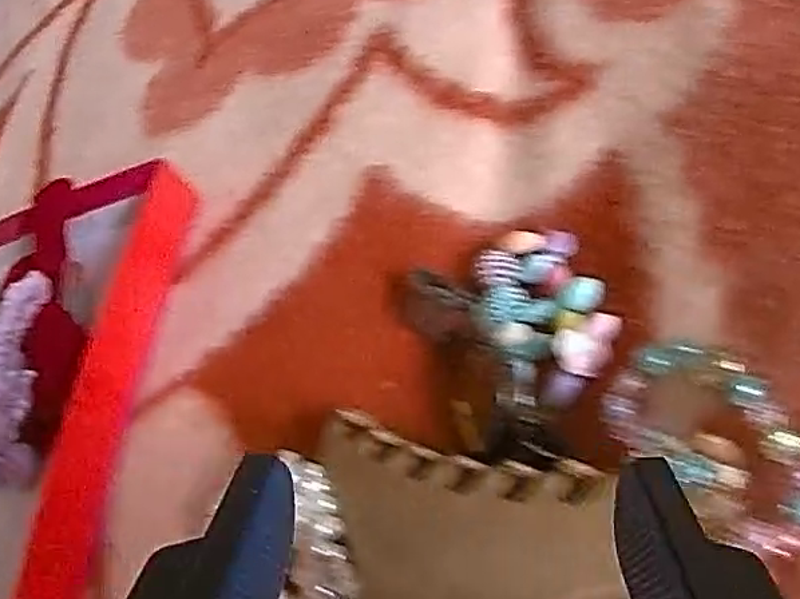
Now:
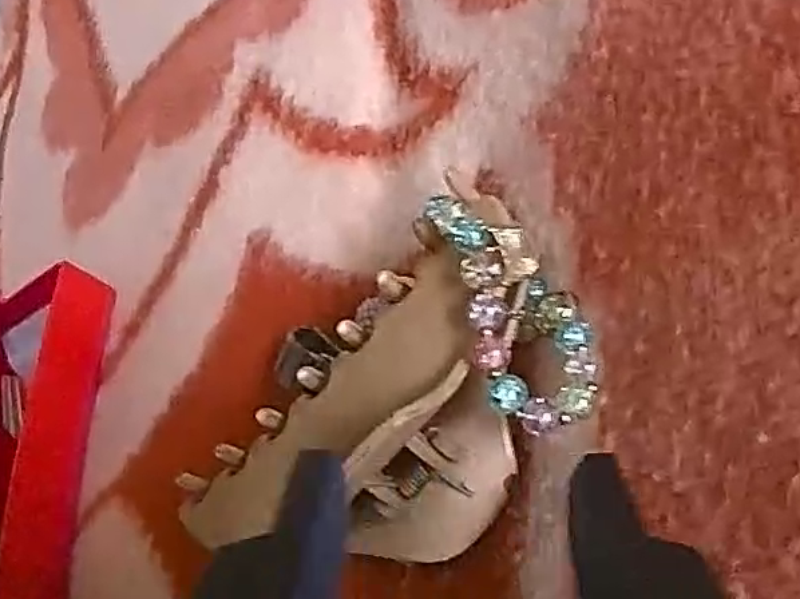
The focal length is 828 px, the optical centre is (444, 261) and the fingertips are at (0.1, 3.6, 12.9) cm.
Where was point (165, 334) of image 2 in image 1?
[260, 243]
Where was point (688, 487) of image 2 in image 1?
[797, 406]
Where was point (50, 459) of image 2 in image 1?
[123, 341]
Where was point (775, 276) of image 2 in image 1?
out of view
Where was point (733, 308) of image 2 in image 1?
out of view
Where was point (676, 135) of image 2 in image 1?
out of view
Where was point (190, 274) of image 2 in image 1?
[295, 193]
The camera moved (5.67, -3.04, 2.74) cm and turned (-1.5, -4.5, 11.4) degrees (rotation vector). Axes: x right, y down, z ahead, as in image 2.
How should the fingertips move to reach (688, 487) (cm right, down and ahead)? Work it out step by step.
Same point in image 1: (797, 406)
Lens distortion: too large to triangulate
Estimated depth ≈ 14.0 cm
Right of the camera ≈ 4.4 cm
Down from the camera ≈ 4.1 cm
Offset = (right, down, depth) - fingertips = (4.4, 4.1, 14.0) - (0.1, 3.6, 12.9) = (4.3, 0.5, 1.1) cm
Between the fingers? maybe
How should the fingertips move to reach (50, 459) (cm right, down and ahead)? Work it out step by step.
Same point in image 1: (123, 341)
Lens distortion: too large to triangulate
Estimated depth ≈ 27.7 cm
Right of the camera ≈ -14.7 cm
Down from the camera ≈ 7.4 cm
Offset = (right, down, depth) - fingertips = (-14.7, 7.4, 27.7) - (0.1, 3.6, 12.9) = (-14.8, 3.8, 14.8) cm
Between the fingers? no
